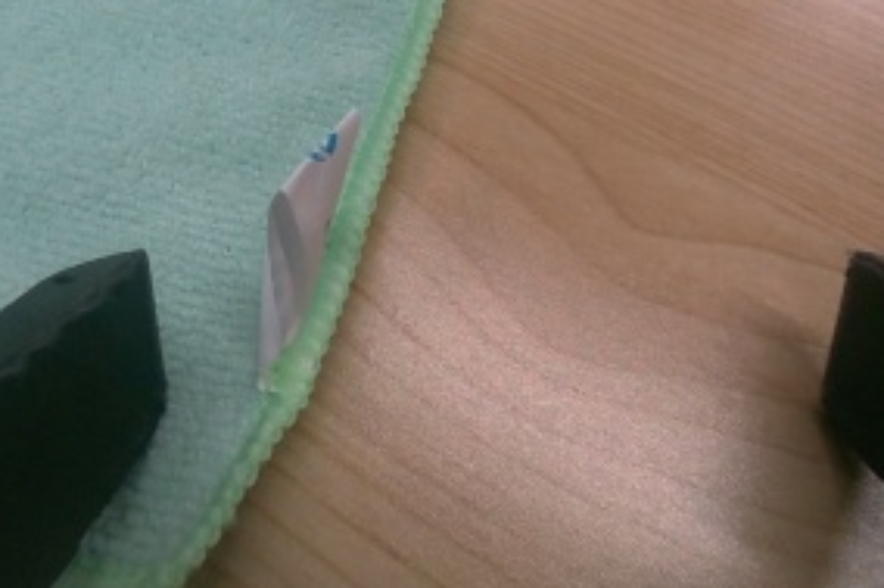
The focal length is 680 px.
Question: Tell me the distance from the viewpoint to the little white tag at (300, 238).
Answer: Roughly 3.5 in.

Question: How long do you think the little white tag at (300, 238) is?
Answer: Roughly 1.3 in.

